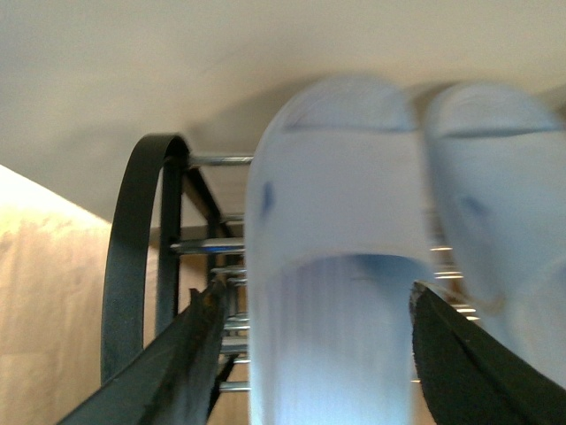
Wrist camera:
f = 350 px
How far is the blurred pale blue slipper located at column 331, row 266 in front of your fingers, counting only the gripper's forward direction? The blurred pale blue slipper located at column 331, row 266: 7.6 cm.
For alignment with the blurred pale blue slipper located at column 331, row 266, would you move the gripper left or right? Hmm, right.
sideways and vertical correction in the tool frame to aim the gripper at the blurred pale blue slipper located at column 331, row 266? The in-plane displacement from the gripper axis to the blurred pale blue slipper located at column 331, row 266 amounts to 1.8 cm to the right and 5.0 cm down.
